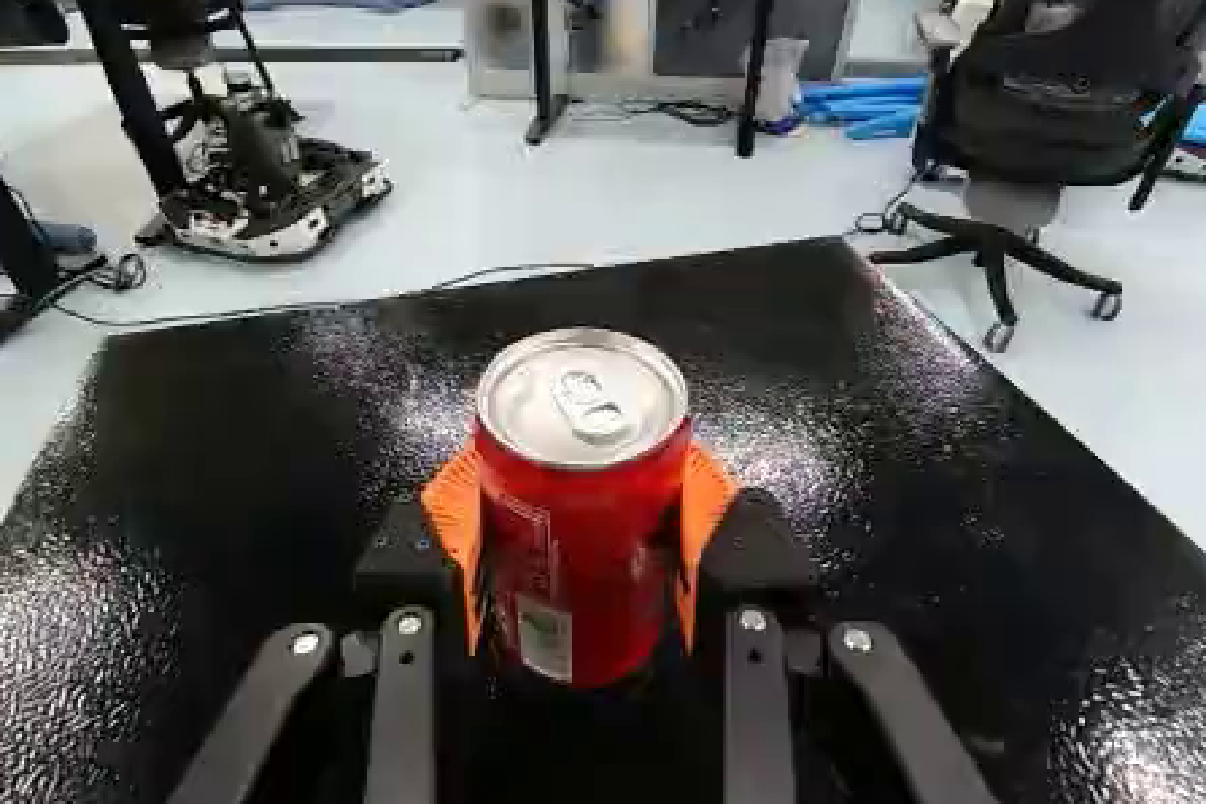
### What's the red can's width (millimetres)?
48 millimetres.

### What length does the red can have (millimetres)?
110 millimetres.

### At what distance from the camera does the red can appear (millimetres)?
158 millimetres.

